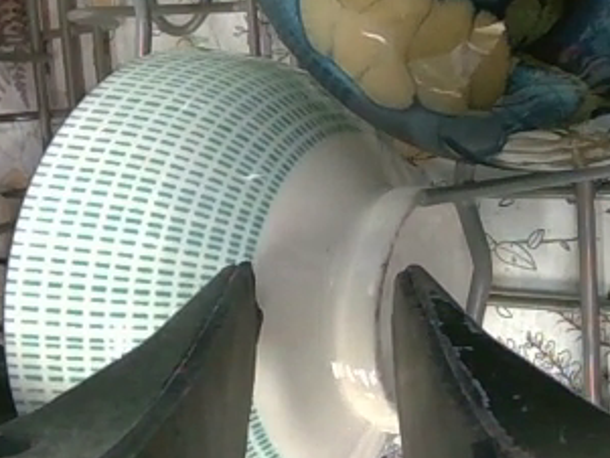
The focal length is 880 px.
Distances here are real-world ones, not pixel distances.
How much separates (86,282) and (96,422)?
7.4 centimetres

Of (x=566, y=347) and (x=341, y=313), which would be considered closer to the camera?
(x=341, y=313)

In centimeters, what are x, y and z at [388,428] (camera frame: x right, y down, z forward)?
(1.5, 3.6, 16.0)

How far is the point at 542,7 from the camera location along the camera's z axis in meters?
0.111

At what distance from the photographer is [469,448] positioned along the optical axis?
0.075m

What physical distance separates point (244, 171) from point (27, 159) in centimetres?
21.4

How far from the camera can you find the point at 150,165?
157 millimetres

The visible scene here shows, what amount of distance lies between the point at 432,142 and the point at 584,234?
8.4 centimetres

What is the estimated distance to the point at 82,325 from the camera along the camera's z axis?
0.154 meters

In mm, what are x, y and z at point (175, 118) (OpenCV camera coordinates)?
(-24, -21, 161)

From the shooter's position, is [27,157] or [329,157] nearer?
[329,157]

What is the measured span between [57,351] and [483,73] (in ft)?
0.287

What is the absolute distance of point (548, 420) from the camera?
8.2cm

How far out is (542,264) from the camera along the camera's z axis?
0.747 ft

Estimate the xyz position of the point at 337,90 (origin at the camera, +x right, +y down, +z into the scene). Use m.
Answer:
(0.006, -0.024, 0.147)

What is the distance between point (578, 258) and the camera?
221 mm

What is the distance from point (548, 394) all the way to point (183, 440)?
0.120ft

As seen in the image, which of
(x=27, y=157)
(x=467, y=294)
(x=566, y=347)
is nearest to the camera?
(x=467, y=294)

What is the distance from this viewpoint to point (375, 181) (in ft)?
0.534

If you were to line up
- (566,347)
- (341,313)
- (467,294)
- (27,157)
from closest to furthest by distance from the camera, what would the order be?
(341,313), (467,294), (566,347), (27,157)

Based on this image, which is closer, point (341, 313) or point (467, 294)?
point (341, 313)

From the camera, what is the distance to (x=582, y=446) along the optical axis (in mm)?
74

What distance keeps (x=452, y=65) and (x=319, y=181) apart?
41 mm
